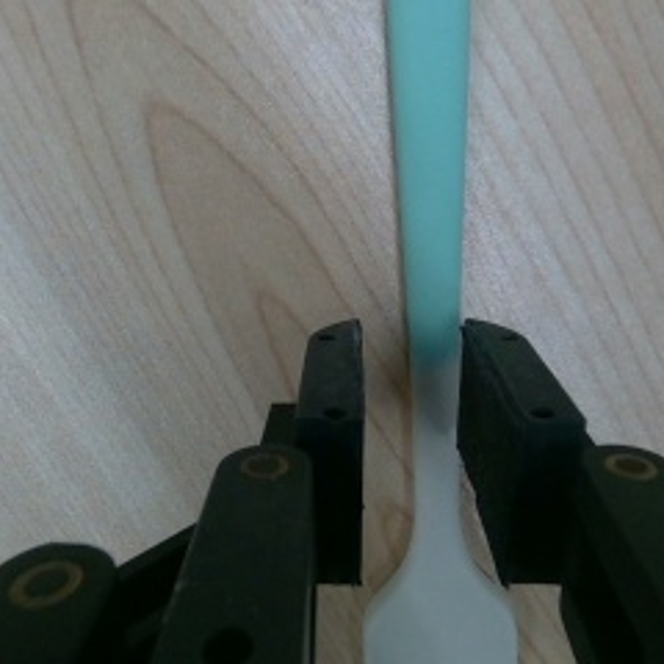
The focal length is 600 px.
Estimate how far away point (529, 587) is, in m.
0.12
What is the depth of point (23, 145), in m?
0.10
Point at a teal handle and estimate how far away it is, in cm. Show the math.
Location: (438, 183)
Edge pixels: (399, 185), (463, 185)
Apparent size = 463 - 399 = 64 px
True size: about 1.1 cm
Distance from the camera = focal length * true size / apparent size = 600 * 1.1 / 64 = 10.3 cm
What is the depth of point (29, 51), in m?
0.10
